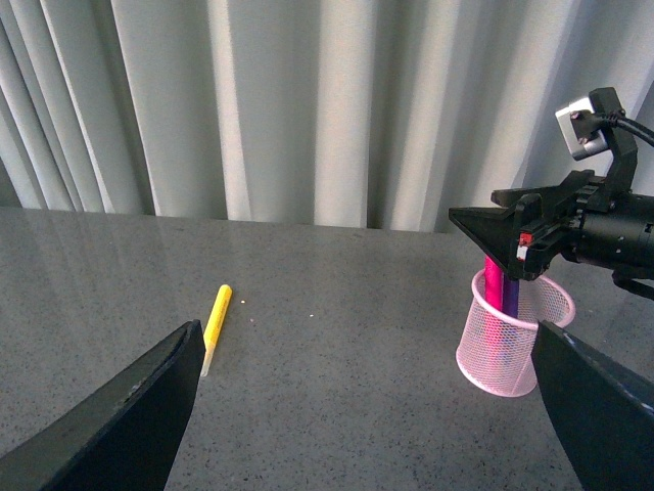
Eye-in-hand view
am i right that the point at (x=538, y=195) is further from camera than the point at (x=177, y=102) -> no
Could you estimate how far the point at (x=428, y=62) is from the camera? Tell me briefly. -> The point at (x=428, y=62) sits 0.532 meters from the camera.
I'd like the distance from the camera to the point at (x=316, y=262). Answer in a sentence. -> The picture puts the point at (x=316, y=262) at a depth of 0.581 meters.
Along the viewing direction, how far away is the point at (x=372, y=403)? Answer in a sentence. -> The camera sees the point at (x=372, y=403) at a depth of 0.378 meters.
